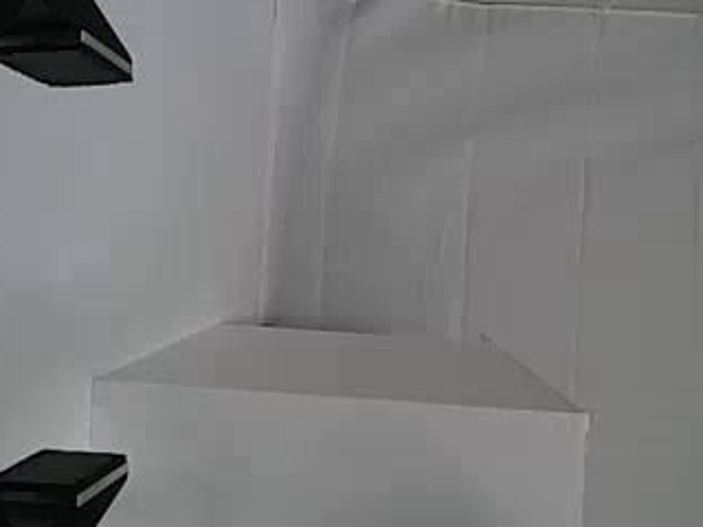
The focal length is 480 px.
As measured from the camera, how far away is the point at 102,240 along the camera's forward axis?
40.1 cm

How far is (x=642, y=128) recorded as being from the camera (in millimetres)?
935

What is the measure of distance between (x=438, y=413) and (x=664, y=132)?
2.884 ft

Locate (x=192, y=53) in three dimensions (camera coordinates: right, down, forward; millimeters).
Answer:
(-187, -247, 563)

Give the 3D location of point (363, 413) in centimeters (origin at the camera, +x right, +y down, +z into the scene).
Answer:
(1.0, 12.1, 38.0)

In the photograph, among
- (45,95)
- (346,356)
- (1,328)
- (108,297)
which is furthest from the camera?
(346,356)

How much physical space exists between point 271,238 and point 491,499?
69.4 centimetres

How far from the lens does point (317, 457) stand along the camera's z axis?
38.2 centimetres

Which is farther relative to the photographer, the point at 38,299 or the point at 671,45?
the point at 671,45

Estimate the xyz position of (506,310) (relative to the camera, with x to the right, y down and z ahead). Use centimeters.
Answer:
(31.3, 9.6, 94.8)

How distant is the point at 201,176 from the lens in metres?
0.602

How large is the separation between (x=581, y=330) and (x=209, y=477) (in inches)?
31.60

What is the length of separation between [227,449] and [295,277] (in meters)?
0.593

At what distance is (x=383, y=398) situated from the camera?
0.384 m

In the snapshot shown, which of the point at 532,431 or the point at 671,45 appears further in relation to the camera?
the point at 671,45

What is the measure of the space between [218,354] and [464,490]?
277 millimetres

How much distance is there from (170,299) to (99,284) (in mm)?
136

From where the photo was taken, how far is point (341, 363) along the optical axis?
1.617ft

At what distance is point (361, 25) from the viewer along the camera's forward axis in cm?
95.5

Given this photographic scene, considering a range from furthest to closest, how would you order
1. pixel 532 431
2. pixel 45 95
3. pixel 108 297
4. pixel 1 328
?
pixel 108 297, pixel 532 431, pixel 45 95, pixel 1 328

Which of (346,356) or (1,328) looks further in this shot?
(346,356)

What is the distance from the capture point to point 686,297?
3.059 feet

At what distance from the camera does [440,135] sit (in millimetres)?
952
